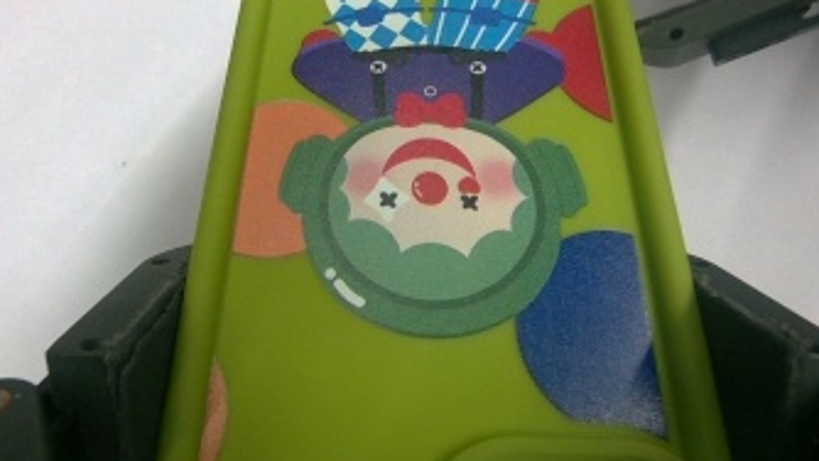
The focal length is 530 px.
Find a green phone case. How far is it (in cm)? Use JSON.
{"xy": [440, 359], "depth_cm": 7.0}
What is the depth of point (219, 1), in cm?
19.8
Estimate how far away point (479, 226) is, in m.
0.077
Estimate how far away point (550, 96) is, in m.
0.085
